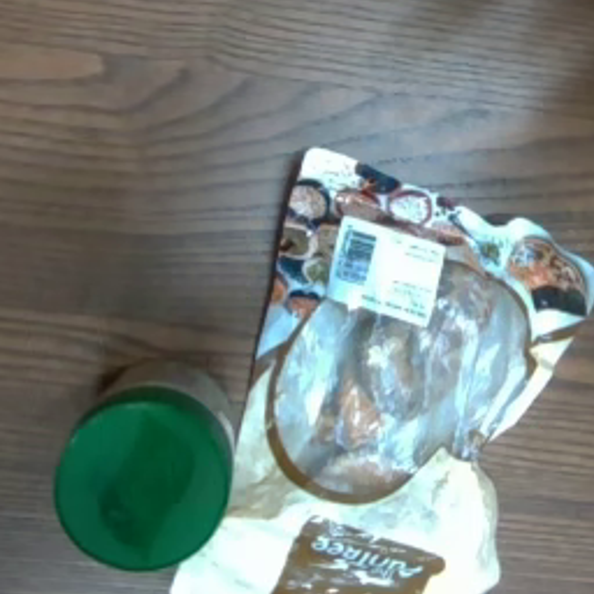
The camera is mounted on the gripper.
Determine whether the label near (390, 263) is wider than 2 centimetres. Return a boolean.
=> true
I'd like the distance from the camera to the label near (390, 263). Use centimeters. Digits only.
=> 34.0
